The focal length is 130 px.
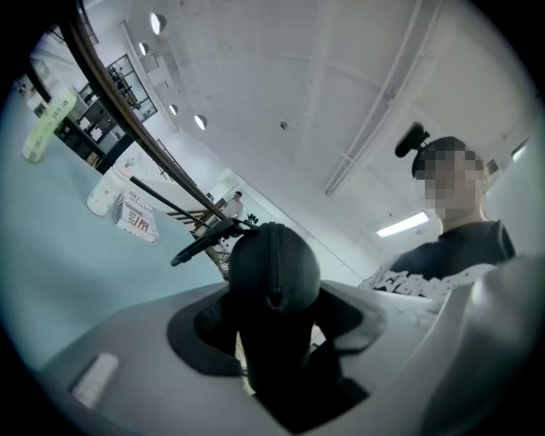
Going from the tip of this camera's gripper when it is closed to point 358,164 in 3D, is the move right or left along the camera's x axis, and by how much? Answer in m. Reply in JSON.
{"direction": "right", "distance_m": 1.694}

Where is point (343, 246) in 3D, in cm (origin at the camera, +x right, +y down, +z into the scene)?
(187.8, 80.6, 330.1)

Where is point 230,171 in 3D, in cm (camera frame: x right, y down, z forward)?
(-170.4, -171.6, 445.5)

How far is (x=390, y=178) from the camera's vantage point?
6.645 feet

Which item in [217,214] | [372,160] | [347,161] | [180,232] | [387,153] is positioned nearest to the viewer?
[180,232]

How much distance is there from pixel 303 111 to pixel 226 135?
3219mm

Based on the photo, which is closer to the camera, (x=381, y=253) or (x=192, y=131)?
(x=381, y=253)

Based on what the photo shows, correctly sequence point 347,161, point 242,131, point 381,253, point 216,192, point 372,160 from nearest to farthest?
point 372,160 → point 347,161 → point 381,253 → point 242,131 → point 216,192

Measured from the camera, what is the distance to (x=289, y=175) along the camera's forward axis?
3875 millimetres

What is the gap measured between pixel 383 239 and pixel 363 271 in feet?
3.470

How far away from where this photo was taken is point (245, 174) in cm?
391.4

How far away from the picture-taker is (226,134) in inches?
167.08

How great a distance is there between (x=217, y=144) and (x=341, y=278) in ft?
19.939

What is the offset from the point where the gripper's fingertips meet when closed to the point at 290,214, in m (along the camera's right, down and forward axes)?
(0.401, -0.154, 3.478)

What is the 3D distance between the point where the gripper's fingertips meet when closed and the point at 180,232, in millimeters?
860

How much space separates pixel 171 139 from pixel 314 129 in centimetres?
637.2

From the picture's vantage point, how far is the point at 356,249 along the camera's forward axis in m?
3.253

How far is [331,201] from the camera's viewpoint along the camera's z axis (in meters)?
3.610

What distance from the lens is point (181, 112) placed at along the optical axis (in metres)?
3.797

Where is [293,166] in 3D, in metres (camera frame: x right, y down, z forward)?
(0.550, -1.659, 3.956)

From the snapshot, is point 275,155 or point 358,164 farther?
point 275,155

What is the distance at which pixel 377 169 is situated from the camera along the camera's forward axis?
83.14 inches

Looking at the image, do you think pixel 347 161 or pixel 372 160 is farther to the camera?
pixel 347 161

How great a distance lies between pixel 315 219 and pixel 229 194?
3.701 metres

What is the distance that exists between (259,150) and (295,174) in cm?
154.5

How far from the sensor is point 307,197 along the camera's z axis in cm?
368.3

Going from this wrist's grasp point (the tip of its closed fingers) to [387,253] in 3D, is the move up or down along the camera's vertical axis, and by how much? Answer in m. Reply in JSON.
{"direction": "down", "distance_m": 1.000}
